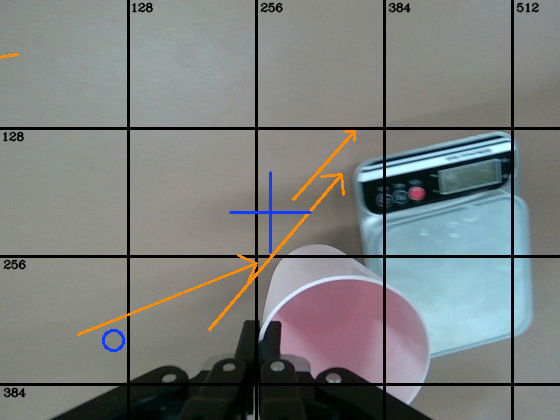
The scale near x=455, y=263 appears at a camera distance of 0.306m.
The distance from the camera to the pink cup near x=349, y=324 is 0.231m.
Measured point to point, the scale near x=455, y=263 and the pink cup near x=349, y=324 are 0.138m apart.
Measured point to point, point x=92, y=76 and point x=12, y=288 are 0.206m apart.
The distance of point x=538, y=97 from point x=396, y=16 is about 0.151m.
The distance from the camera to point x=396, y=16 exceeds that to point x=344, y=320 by 0.041m.
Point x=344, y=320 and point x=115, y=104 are 0.247m apart.
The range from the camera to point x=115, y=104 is 0.275m.
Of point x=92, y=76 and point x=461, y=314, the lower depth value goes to point x=92, y=76.
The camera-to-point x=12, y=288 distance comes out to 0.309m.
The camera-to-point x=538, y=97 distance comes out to 0.303m.
